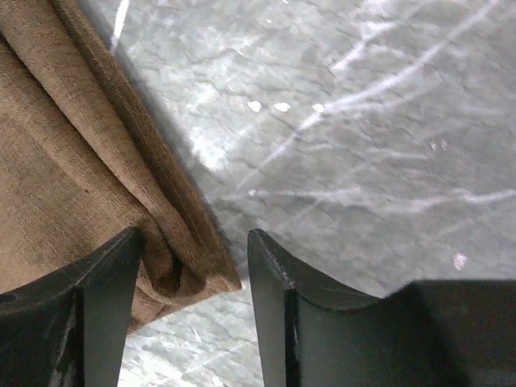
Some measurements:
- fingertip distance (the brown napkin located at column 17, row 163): 10.7 centimetres
